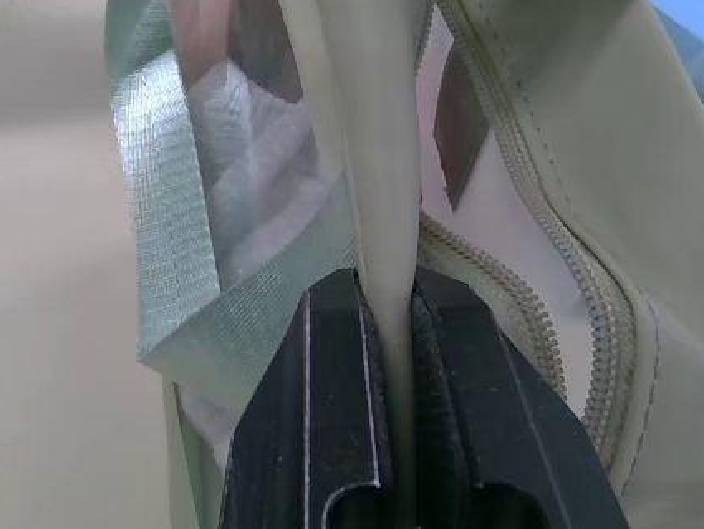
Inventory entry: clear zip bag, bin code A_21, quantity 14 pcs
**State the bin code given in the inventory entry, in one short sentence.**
The bin code is A_21.

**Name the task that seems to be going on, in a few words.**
Handling a zippered bag

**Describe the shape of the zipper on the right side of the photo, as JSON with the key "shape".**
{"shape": "curved"}

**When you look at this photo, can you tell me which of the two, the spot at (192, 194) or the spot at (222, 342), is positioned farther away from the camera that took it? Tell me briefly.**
The spot at (192, 194) sits farther back.

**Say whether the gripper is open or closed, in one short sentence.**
The gripper is closed on a fold of pale material.

